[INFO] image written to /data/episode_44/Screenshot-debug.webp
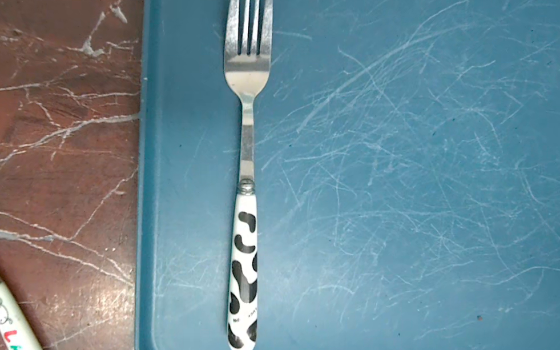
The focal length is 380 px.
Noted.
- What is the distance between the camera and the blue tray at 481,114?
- 23.8 centimetres
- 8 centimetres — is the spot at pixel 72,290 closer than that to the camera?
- no
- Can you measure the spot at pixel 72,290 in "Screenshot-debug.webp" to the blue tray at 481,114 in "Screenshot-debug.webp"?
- 24.0 centimetres
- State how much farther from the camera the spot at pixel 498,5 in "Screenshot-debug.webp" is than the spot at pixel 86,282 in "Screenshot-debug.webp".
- 4.1 centimetres
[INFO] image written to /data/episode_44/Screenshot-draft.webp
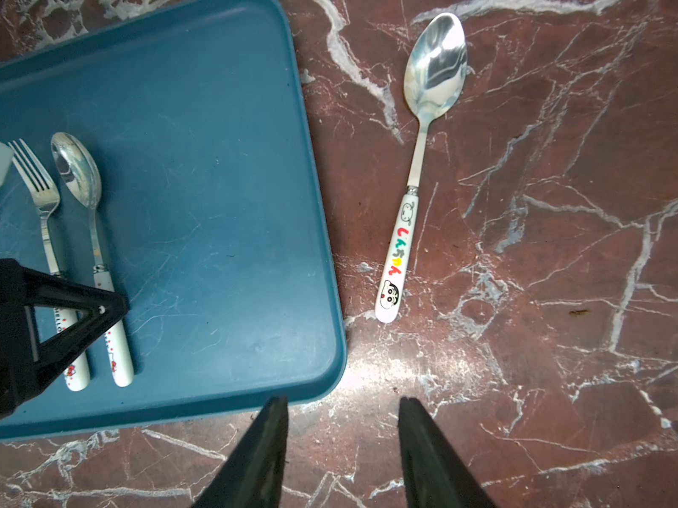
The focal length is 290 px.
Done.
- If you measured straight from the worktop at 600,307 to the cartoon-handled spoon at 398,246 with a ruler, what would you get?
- 13.7 centimetres
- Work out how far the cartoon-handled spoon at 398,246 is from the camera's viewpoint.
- 18.9 centimetres
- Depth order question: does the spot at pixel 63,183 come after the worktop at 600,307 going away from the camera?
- yes
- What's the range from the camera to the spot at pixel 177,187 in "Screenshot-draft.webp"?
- 21.1 centimetres
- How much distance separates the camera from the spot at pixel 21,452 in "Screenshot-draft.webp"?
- 25.6 centimetres
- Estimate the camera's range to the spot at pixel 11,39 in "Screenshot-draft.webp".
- 23.0 centimetres
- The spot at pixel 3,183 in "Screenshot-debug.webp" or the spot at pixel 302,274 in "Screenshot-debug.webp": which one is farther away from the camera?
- the spot at pixel 302,274 in "Screenshot-debug.webp"
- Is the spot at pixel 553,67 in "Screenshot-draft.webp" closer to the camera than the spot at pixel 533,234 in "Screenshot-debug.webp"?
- yes
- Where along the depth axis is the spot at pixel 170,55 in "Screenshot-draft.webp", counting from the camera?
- 20.7 centimetres
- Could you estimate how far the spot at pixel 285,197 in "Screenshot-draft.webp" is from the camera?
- 20.2 centimetres
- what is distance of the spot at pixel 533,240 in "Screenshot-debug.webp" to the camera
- 26.5 centimetres
